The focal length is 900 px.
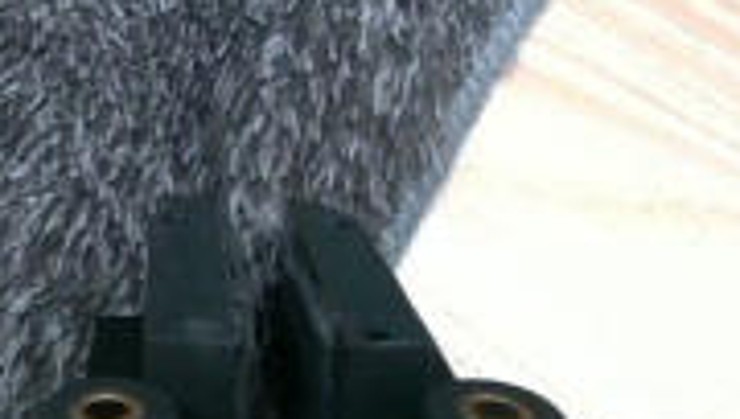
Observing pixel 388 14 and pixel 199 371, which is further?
pixel 388 14

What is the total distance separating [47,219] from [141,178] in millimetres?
11

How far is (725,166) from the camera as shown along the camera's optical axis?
5.72 inches

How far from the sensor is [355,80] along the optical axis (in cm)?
10.8

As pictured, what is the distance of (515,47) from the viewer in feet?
0.439

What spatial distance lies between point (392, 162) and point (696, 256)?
0.053m

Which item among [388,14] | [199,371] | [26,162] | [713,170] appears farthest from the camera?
[713,170]

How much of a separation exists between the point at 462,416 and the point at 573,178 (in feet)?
0.239

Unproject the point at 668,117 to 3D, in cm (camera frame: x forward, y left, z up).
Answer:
(14.6, -4.3, 1.4)

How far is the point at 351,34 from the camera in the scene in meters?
0.112

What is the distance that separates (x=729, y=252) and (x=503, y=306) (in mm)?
36

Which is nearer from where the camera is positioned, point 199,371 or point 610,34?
point 199,371

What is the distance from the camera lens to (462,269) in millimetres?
125

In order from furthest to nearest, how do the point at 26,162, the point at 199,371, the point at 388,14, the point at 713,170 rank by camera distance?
the point at 713,170 → the point at 388,14 → the point at 26,162 → the point at 199,371

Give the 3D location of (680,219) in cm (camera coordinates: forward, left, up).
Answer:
(13.9, -4.3, -0.1)

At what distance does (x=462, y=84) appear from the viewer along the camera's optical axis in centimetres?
12.1

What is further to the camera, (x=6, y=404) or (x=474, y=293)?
(x=474, y=293)

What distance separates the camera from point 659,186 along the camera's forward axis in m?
0.141

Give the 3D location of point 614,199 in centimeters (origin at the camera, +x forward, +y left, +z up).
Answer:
(13.8, -3.3, 0.1)

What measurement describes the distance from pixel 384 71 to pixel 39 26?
4.2 centimetres

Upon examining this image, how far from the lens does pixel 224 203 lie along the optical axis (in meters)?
0.096

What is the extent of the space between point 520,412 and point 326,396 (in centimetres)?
1.5

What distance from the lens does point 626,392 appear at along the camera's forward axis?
125 mm
